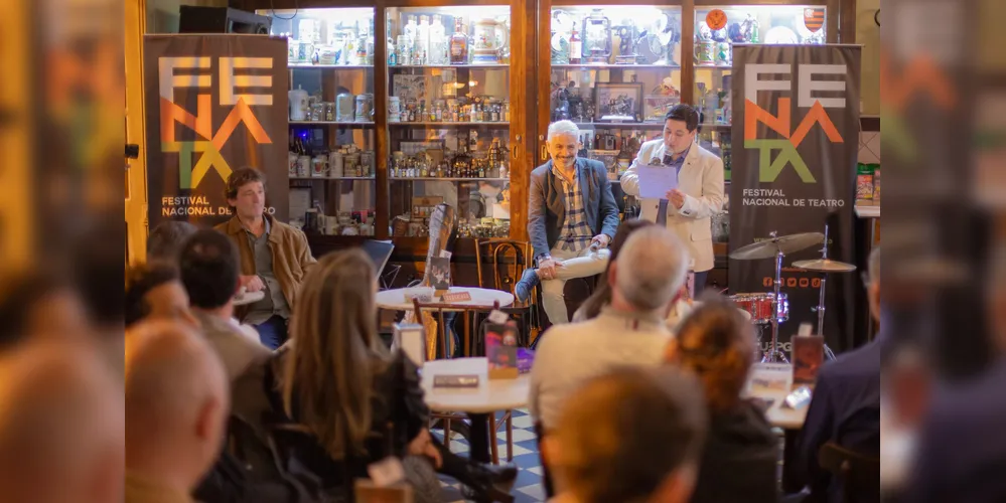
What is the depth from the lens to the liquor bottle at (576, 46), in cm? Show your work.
Edges: (575, 29), (575, 64)
Real size across the view ≈ 20.7 cm
Size in the image = 64 - 29 = 35 px
Focal length ≈ 900 px
Depth = focal length * real size / size in the image = 900 * 20.7 / 35 = 532.3 cm
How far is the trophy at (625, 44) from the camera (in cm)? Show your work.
Edges: (625, 25), (625, 64)
Real size across the view ≈ 23.2 cm
Size in the image = 64 - 25 = 39 px
Depth = focal length * real size / size in the image = 900 * 23.2 / 39 = 535.4 cm
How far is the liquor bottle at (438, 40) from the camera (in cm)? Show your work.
Edges: (438, 14), (436, 64)
Real size across the view ≈ 30.7 cm
Size in the image = sqrt((438 - 436)^2 + (64 - 14)^2) = 50 px
Depth = focal length * real size / size in the image = 900 * 30.7 / 50 = 552.6 cm
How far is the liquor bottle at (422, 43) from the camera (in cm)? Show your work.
Edges: (423, 15), (422, 64)
Real size across the view ≈ 30.3 cm
Size in the image = sqrt((423 - 422)^2 + (64 - 15)^2) = 49 px
Depth = focal length * real size / size in the image = 900 * 30.3 / 49 = 556.5 cm
